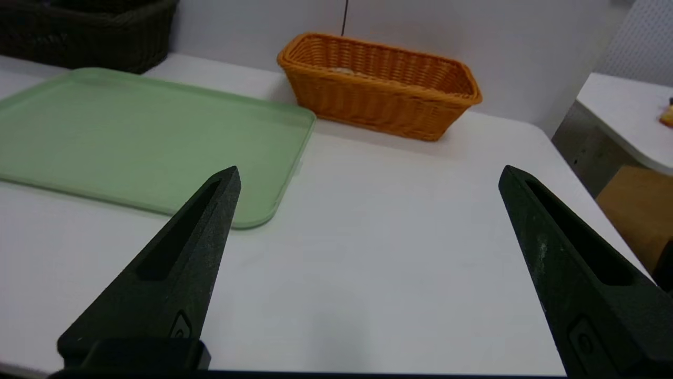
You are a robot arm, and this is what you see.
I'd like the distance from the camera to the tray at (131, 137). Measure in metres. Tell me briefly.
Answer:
Looks like 0.418 m.
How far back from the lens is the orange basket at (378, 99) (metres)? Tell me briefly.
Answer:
About 0.477 m from the camera.
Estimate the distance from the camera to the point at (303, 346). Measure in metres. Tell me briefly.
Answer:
About 0.245 m from the camera.
